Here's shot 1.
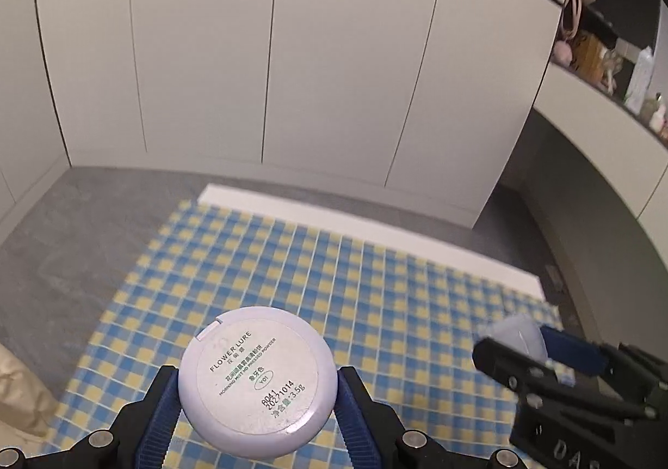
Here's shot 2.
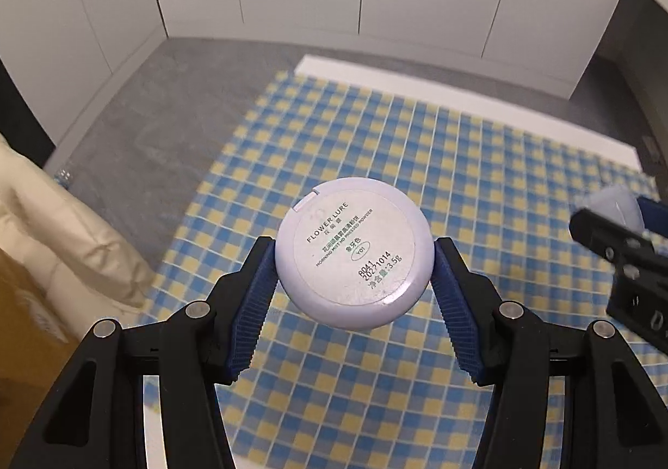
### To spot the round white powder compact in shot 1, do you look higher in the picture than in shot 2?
no

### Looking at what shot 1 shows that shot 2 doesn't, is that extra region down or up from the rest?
up

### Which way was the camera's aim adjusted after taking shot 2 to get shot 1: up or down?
up

